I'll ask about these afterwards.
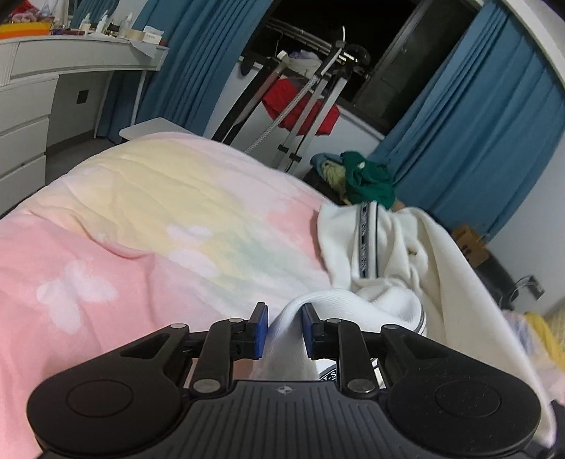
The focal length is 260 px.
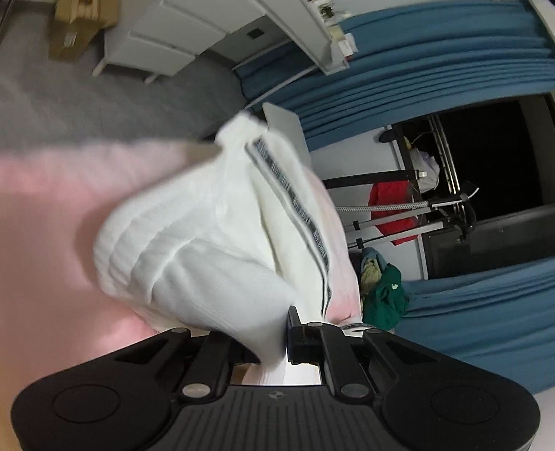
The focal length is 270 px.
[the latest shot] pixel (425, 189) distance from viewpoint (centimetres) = 207.8
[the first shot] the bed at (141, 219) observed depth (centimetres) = 26.9
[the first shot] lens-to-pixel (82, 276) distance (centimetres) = 18.0
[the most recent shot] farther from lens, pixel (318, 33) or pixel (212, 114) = pixel (212, 114)
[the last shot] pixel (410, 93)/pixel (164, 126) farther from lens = pixel (410, 93)
